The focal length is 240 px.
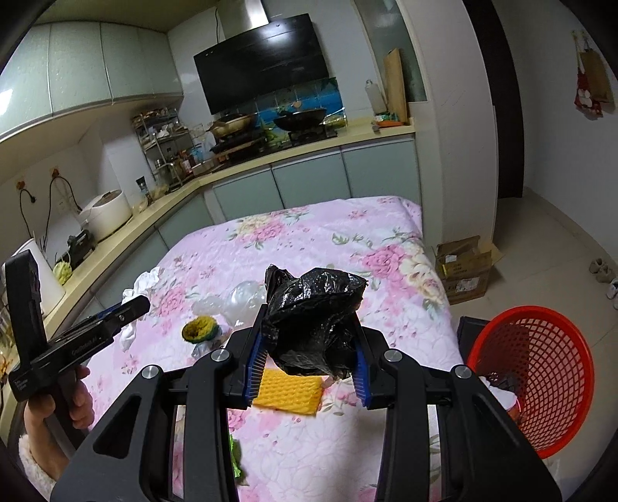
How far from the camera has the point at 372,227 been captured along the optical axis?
0.45 meters

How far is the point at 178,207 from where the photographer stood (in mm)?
1026

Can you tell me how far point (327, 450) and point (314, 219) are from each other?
0.45 meters

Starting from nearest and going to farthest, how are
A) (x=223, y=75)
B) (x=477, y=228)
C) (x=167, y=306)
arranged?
(x=167, y=306), (x=477, y=228), (x=223, y=75)

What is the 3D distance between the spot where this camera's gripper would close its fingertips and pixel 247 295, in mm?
128

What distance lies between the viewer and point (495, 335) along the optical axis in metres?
0.22

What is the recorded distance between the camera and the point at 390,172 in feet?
3.58

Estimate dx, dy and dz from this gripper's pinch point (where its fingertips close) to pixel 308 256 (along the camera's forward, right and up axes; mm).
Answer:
(292, 2, 33)

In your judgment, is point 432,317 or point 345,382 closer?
point 345,382

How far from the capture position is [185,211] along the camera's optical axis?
1078 mm

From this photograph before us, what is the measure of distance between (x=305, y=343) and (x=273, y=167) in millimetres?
1163

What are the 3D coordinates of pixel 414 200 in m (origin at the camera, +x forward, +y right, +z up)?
(1.168, 0.578, 0.288)

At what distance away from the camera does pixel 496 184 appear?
781 mm

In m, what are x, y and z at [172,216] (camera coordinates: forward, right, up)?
(0.975, -0.629, 0.176)

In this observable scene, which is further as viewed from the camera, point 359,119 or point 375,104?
point 359,119

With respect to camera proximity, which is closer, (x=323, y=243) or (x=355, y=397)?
(x=355, y=397)

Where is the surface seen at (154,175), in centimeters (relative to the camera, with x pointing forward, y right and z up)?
(128.7, -101.3, 52.1)

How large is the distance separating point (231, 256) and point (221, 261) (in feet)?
0.08

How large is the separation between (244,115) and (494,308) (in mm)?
1719

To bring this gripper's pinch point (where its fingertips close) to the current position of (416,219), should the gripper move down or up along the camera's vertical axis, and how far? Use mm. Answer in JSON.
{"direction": "up", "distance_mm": 117}

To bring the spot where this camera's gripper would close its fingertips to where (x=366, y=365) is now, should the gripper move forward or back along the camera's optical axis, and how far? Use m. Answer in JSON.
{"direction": "back", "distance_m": 0.055}

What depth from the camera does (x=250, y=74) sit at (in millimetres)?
1196

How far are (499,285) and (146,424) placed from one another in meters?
1.39

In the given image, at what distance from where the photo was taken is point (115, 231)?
0.92 meters

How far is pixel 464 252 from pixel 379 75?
1252 millimetres

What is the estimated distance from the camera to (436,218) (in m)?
1.01

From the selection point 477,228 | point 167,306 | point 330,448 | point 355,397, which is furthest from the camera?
point 477,228
